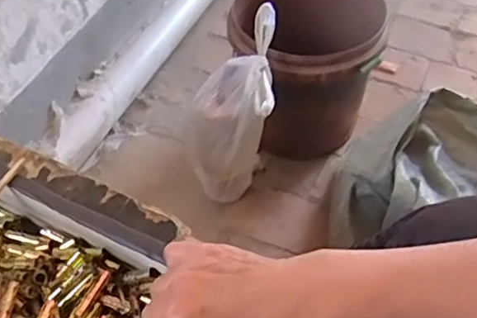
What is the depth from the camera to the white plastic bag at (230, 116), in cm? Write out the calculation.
Opposite edges: (264, 2), (218, 202)
Real size across the line of sight ≈ 32.9 cm
Size in the image = √((264 − 218)² + (202 − 2)²) = 205 px
Focal length ≈ 590 px
Depth = focal length × real size / size in the image = 590 × 32.9 / 205 = 94.7 cm
